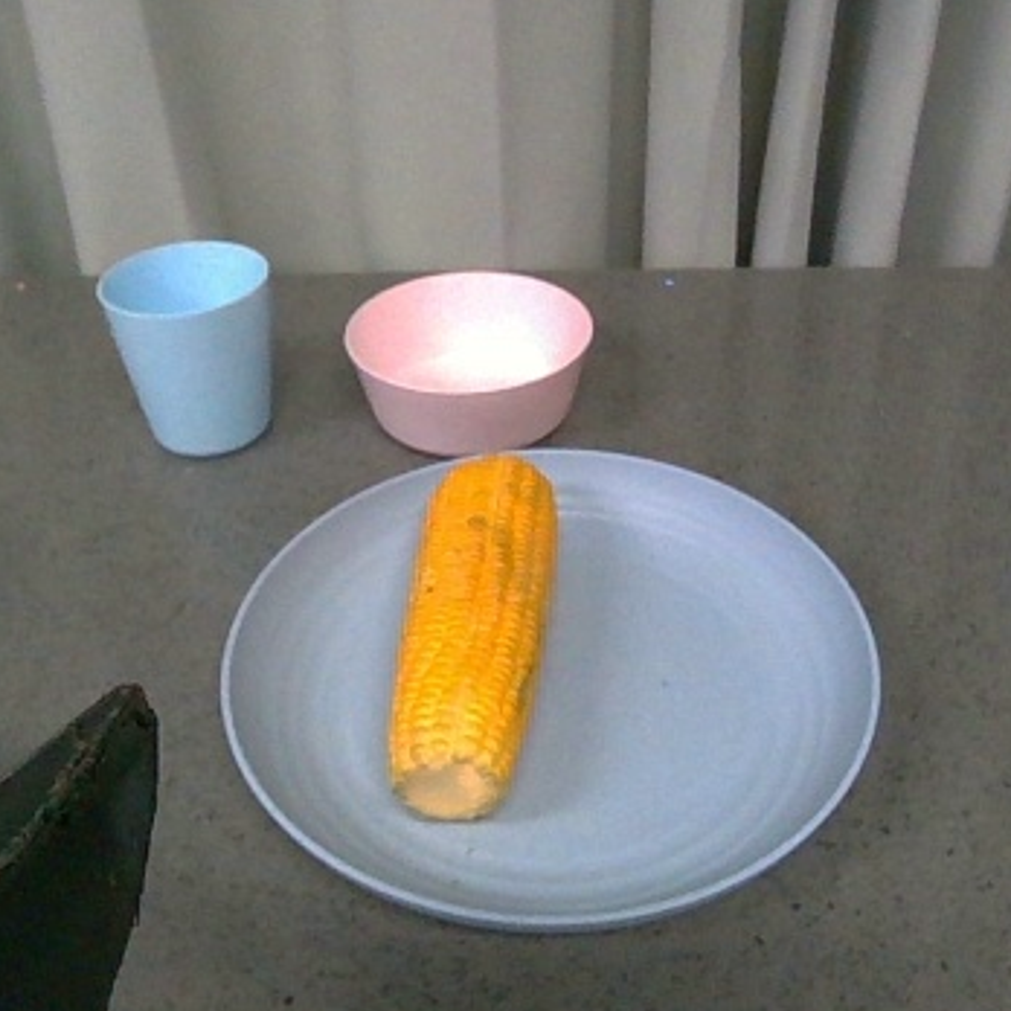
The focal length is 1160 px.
### To place the corn near (472, 634) at the cup near (196, 344), which direction across the image would it travel, left or right?
left

### Is the corn near (472, 634) thinner than 100 mm across?
Yes

### In comparison with the corn near (472, 634), is the plate near (713, 692) positioned left or right in the photo?
right

### Is the cup near (196, 344) wider than 40 mm across?
Yes

### quick one: in the image, would the plate near (713, 692) go down or up to get to the cup near (196, 344)?
up

### From the cup near (196, 344), is the corn near (472, 634) down or up in the frame?
down

